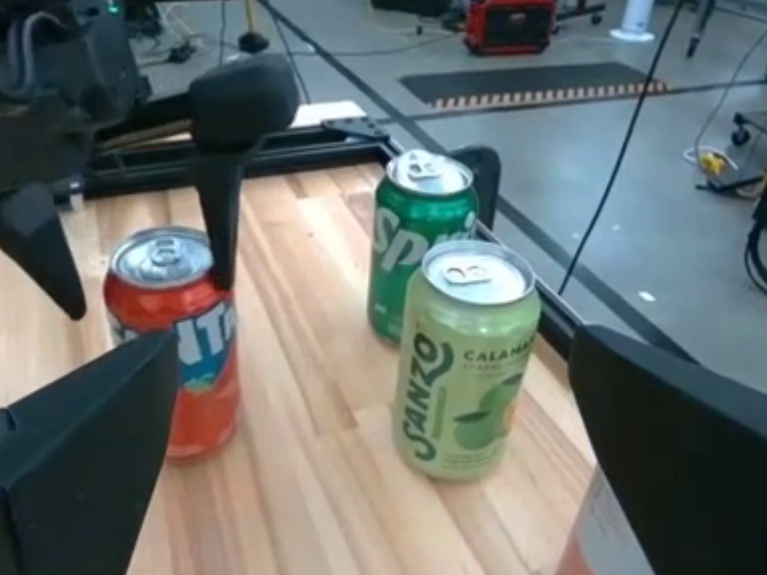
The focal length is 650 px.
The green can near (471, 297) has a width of 5.9cm.
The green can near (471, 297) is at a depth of 30.1cm.
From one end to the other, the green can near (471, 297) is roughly 12.7cm.
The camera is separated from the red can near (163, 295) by 30.3cm.
